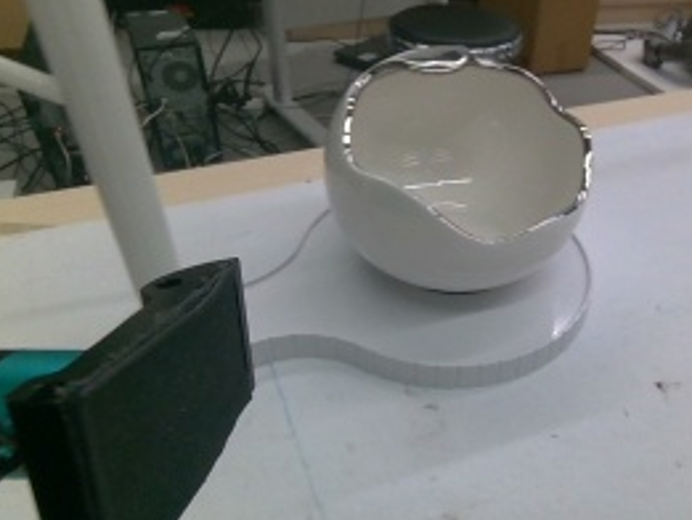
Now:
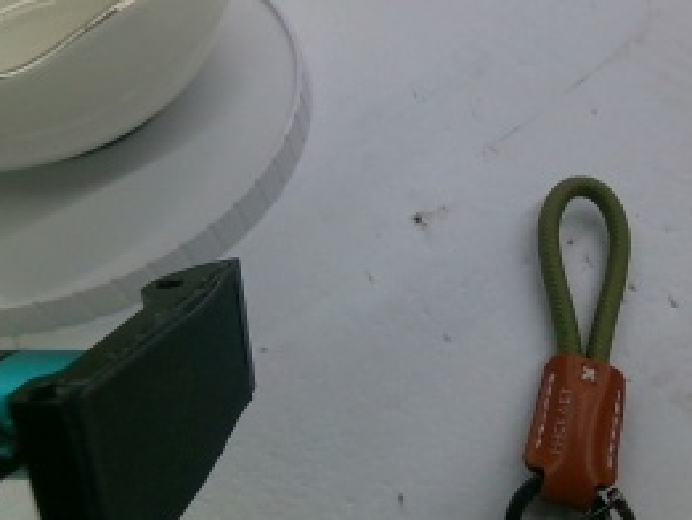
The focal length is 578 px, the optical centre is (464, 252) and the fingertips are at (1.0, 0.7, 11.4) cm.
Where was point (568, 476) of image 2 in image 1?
out of view
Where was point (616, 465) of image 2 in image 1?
out of view
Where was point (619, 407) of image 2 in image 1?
out of view
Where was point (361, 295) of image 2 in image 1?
[620, 422]
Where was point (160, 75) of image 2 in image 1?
[517, 267]
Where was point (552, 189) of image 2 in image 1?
out of view
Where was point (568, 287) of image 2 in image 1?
out of view
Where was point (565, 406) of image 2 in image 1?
out of view
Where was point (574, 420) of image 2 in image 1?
out of view
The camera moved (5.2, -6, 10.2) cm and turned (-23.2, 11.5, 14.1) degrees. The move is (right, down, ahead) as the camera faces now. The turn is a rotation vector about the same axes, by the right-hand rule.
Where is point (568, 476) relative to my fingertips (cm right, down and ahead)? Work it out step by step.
Same point in image 1: out of view, so can't triangulate
Estimated depth ≈ 14.6 cm
Right of the camera = (x - centre x) * depth / focal length = (568 - 464) * 14.6 / 578 = 2.6 cm
Down from the camera = (y - centre y) * depth / focal length = (476 - 252) * 14.6 / 578 = 5.7 cm
From the fingertips = (right, down, depth) - fingertips = (2.6, 5.7, 14.6) - (1.0, 0.7, 11.4) = (1.6, 5.0, 3.2) cm
Between the fingers? no
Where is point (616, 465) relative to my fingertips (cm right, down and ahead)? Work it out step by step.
Same point in image 1: out of view, so can't triangulate
Estimated depth ≈ 15.1 cm
Right of the camera = (x - centre x) * depth / focal length = (616 - 464) * 15.1 / 578 = 4.0 cm
Down from the camera = (y - centre y) * depth / focal length = (465 - 252) * 15.1 / 578 = 5.6 cm
From the fingertips = (right, down, depth) - fingertips = (4.0, 5.6, 15.1) - (1.0, 0.7, 11.4) = (3.0, 4.9, 3.7) cm
Between the fingers? no
